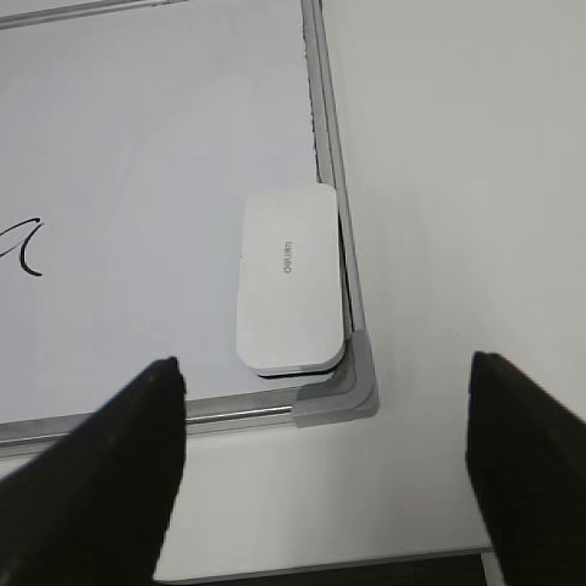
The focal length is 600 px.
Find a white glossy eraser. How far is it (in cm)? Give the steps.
Position in the image: (289, 304)
Endpoints: (240, 282), (340, 277)
Span in pixels = sqrt((340 - 240)^2 + (282 - 277)^2) = 100 px
Actual span ≈ 6.4 cm
Distance from the camera = focal length * actual span / span in pixels = 600 * 6.4 / 100 = 38.4 cm
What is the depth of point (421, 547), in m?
0.30
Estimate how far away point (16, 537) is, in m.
0.06
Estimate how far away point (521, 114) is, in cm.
45.5
